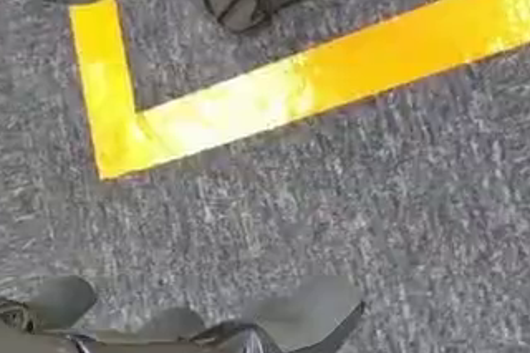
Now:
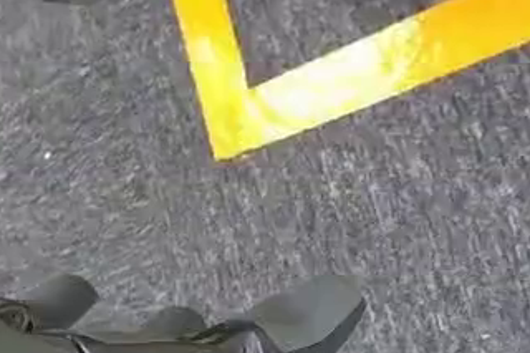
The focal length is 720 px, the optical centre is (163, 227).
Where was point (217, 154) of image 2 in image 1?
[103, 174]
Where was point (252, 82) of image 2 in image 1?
[139, 107]
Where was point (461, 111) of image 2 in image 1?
[325, 149]
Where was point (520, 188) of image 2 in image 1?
[372, 222]
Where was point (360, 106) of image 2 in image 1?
[236, 138]
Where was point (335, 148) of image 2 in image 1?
[212, 175]
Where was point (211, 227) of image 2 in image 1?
[92, 244]
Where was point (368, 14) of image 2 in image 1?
[248, 52]
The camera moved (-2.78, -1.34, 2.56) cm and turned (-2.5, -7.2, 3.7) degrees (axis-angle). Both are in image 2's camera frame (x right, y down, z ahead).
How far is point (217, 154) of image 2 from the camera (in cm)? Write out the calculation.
In image 1: (103, 174)
Lens distortion: small
With the camera's turn undone = (103, 174) rotated by (2.5, 7.2, -3.7) degrees = (189, 144)
Disparity in x = 189 − 217 = -28 px
Pixels from centre = 189 − 163 = 26 px
Depth = (focal length × move right − pixels from centre × move ahead) / disparity = (720 × (-2.78) − 26 × 2.56) / (-28) = (-2001.6 − 66.56) / (-28) = -2068.16 / (-28) = 73.9 cm
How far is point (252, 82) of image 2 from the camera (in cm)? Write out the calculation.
In image 1: (139, 107)
Lens distortion: small
With the camera's turn undone = (139, 107) rotated by (2.5, 7.2, -3.7) degrees = (221, 73)
Disparity in x = 221 − 252 = -31 px
Pixels from centre = 221 − 163 = 58 px
Depth = (focal length × move right − pixels from centre × move ahead) / disparity = (720 × (-2.78) − 58 × 2.56) / (-31) = (-2001.6 − 148.48) / (-31) = -2150.08 / (-31) = 69.4 cm
